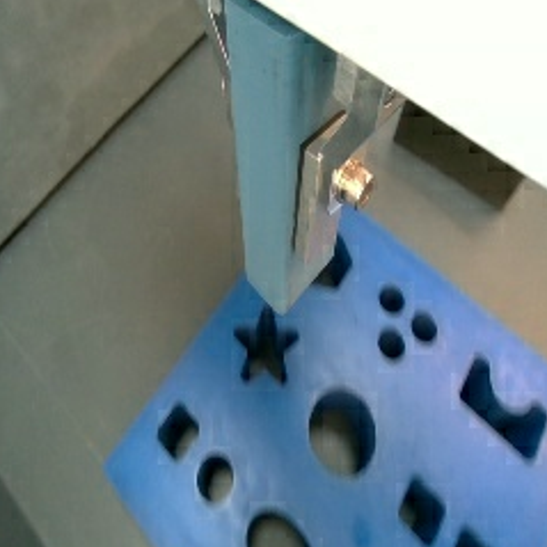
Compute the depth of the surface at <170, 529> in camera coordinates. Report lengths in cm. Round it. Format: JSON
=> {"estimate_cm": 20}
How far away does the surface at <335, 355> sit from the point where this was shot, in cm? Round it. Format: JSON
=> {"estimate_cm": 25}
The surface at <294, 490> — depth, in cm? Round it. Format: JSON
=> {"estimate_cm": 21}
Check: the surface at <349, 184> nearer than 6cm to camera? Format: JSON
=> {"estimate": false}
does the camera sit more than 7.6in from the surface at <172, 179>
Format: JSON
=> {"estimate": true}
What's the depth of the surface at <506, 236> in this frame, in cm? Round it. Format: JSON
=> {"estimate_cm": 35}
